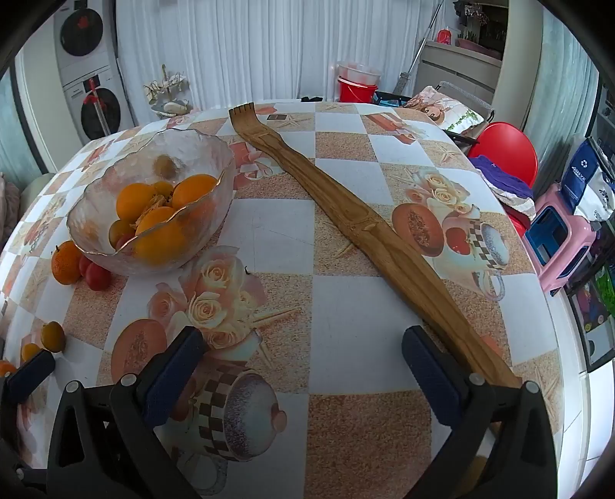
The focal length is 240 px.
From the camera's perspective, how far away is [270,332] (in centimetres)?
11.5

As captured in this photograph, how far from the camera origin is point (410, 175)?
19.5cm

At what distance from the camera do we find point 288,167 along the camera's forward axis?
0.632ft

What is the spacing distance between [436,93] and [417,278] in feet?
3.703

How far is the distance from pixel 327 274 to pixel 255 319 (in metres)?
0.048

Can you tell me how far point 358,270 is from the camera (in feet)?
0.449

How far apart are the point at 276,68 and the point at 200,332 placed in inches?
86.28

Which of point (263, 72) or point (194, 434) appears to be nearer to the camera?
point (194, 434)

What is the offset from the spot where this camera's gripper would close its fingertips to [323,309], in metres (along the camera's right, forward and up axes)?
(0.010, -0.007, 0.011)

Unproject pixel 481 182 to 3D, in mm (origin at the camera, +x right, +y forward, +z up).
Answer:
(195, 191, 86)

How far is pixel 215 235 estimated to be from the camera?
0.154m

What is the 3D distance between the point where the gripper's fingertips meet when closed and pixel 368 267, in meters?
0.052

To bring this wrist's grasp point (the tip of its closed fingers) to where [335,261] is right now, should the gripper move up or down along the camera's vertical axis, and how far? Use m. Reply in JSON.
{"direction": "up", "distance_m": 0.037}

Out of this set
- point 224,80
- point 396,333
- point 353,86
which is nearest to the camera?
point 396,333

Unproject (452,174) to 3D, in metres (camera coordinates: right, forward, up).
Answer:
(0.158, 0.199, 0.092)

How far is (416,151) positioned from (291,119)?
0.537ft

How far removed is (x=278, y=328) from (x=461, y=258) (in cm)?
13.2

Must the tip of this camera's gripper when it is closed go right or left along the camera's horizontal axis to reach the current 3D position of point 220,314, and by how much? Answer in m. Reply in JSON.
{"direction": "left", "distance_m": 0.045}

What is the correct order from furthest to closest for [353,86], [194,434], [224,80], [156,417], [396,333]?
1. [224,80]
2. [353,86]
3. [396,333]
4. [194,434]
5. [156,417]

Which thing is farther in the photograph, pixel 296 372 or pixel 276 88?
pixel 276 88

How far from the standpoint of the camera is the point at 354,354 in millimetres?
108

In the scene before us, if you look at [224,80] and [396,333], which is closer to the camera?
[396,333]

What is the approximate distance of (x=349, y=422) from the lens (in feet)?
0.290

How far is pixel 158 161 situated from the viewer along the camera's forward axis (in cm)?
16.4

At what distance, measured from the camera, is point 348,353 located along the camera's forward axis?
108 mm

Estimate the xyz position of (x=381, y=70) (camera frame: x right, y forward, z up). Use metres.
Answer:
(0.712, 1.496, 1.701)

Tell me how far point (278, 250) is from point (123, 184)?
0.146 m
